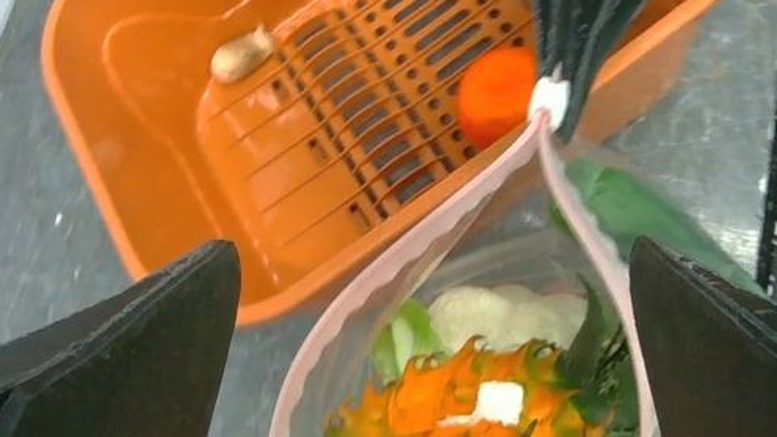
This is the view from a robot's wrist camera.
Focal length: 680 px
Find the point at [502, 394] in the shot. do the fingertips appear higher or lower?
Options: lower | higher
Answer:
higher
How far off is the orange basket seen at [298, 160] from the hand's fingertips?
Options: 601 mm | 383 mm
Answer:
383 mm
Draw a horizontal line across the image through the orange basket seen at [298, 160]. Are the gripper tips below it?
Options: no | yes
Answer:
yes
